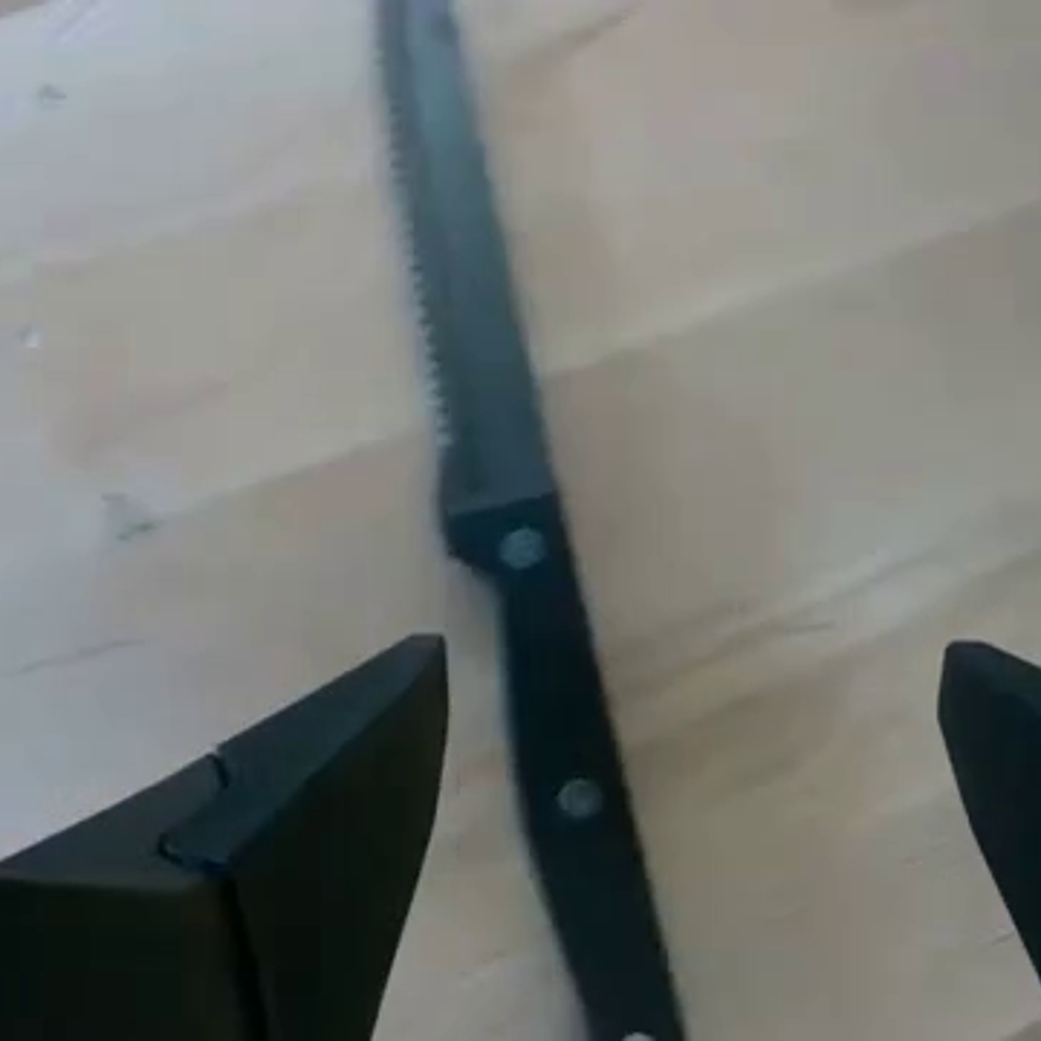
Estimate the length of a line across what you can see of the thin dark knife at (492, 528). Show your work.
Physical size: about 2.0 cm
Endpoints: (443, 540), (562, 513)
Size in the image = sqrt((562 - 443)^2 + (540 - 513)^2) = 122 px
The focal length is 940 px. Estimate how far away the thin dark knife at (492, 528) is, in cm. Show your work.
Depth = focal length * physical size / size in the image = 940 * 2.0 / 122 = 15.4 cm
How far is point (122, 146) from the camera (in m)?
0.156
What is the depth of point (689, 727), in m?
0.161
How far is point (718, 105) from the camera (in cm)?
17.1
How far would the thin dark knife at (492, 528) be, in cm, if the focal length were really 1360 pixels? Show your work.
Depth = focal length * physical size / size in the image = 1360 * 2.0 / 122 = 22.3 cm
